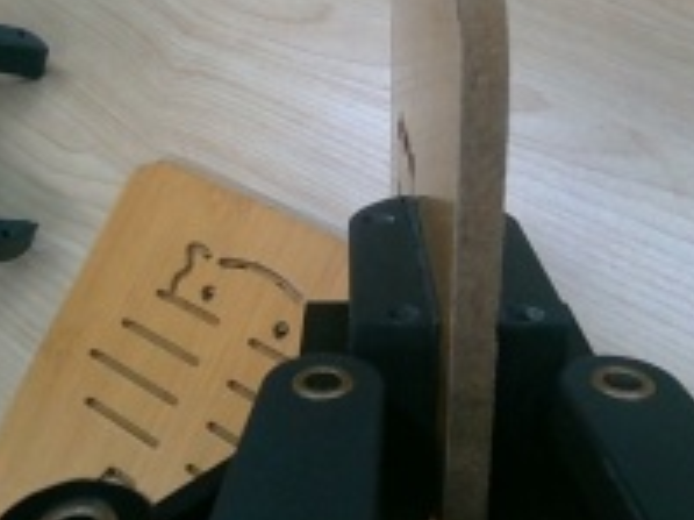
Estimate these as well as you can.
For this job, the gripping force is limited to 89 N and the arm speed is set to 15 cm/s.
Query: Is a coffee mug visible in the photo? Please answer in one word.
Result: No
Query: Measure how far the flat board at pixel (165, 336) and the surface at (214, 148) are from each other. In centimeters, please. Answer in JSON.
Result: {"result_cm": 7.3}
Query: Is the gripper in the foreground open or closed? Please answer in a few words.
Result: Closed on a board.
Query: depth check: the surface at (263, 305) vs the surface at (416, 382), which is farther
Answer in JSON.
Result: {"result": "surface at (263, 305)"}
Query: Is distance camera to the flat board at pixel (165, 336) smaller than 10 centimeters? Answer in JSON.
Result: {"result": false}
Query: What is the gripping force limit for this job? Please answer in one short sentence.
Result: The gripping force limit is 89 N.
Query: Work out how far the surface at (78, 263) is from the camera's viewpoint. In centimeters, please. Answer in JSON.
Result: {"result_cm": 29.5}
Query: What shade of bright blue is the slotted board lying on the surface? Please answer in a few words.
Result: It is light brown, not blue.
